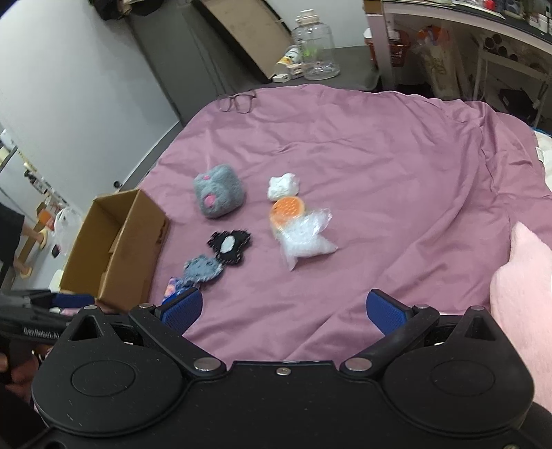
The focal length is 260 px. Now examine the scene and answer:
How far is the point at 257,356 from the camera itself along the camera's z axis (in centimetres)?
26.6

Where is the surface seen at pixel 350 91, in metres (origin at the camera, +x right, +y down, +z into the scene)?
(0.153, -0.310, 0.517)

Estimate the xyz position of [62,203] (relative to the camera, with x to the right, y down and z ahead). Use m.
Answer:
(-1.439, -0.161, 1.217)

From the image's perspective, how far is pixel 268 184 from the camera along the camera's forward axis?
43.2 cm

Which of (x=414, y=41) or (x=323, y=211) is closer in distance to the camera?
(x=323, y=211)

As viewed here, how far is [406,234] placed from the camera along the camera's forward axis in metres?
0.300

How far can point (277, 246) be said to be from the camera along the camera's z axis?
0.349 m

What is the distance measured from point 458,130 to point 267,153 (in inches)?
14.62

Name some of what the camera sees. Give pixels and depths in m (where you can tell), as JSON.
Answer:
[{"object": "large jar", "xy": [314, 52], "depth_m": 0.630}, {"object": "clear bag", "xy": [305, 242]}, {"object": "grey plush", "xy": [218, 195], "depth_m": 0.374}, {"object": "white wad", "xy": [283, 185], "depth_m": 0.381}, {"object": "pink plush", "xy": [524, 294]}, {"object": "burger toy", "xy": [287, 209], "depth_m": 0.341}]

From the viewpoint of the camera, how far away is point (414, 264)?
10.33 inches

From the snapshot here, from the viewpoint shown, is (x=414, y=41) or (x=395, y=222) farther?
(x=414, y=41)

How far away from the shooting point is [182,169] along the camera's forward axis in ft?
1.761

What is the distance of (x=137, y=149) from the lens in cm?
139.9

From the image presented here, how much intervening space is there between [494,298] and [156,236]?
491 mm

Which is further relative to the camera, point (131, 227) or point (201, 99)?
point (201, 99)

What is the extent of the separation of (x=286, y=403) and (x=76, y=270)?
50.1 centimetres

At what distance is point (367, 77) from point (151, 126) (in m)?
1.400

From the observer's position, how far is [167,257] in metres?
0.407
